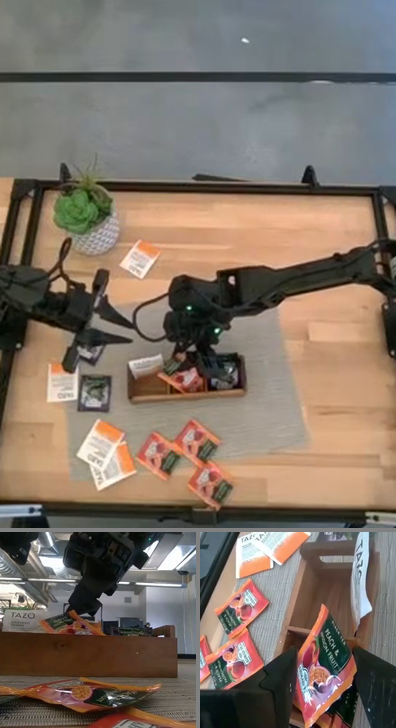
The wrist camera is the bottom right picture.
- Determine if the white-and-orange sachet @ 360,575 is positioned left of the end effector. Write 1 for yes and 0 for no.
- 0
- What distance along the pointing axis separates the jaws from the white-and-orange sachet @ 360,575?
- Approx. 24 mm.
